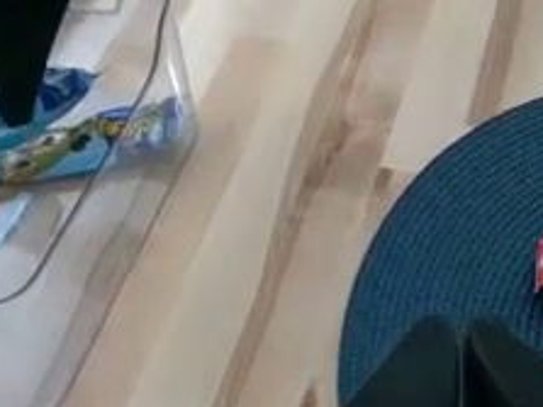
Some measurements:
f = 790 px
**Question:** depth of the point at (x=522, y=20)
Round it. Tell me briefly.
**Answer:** The estimated depth of the point at (x=522, y=20) from the camera is 53cm.

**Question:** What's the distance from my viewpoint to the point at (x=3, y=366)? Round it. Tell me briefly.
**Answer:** In this image, the depth of the point at (x=3, y=366) is roughly 44cm.

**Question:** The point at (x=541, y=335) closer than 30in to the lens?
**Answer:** Yes.

